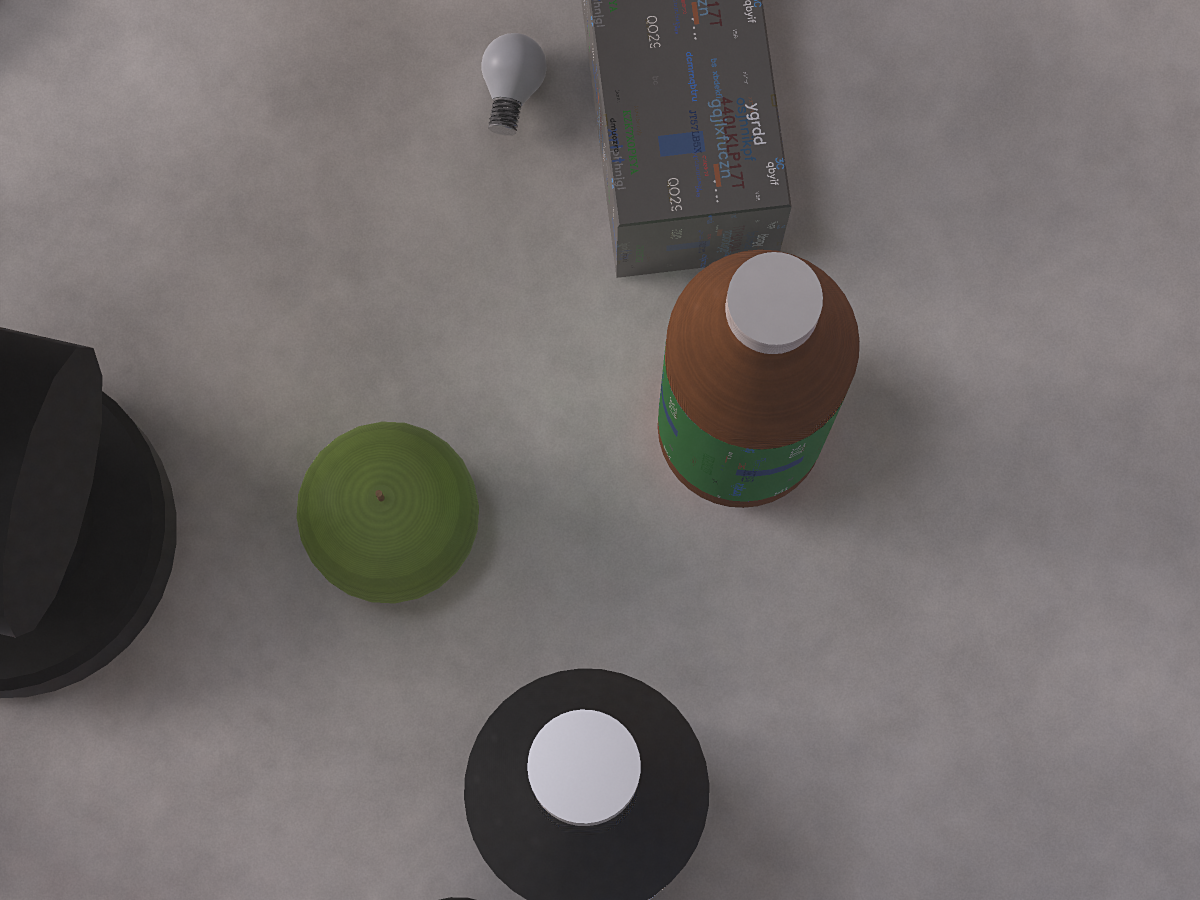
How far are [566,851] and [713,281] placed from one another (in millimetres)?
207

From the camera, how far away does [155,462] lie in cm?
96.8

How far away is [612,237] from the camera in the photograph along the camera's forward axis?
1002 millimetres

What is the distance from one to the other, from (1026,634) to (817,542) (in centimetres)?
8.8

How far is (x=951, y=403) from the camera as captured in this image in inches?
39.48

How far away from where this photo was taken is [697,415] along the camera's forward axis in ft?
2.83

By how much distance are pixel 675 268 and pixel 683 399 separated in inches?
6.09

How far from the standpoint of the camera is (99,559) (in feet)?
3.14

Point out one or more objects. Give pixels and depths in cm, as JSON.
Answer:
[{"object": "bottle", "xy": [754, 376], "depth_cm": 83.1}]

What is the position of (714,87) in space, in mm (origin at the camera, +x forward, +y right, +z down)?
(949, 43, -135)

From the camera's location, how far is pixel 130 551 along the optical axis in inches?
37.67

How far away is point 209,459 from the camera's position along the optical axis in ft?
3.28

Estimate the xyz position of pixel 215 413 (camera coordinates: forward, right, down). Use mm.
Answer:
(1002, -151, -14)

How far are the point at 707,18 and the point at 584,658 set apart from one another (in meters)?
0.25

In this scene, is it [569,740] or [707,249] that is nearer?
[569,740]

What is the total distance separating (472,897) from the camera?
967mm

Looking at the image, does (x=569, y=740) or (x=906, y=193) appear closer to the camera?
(x=569, y=740)
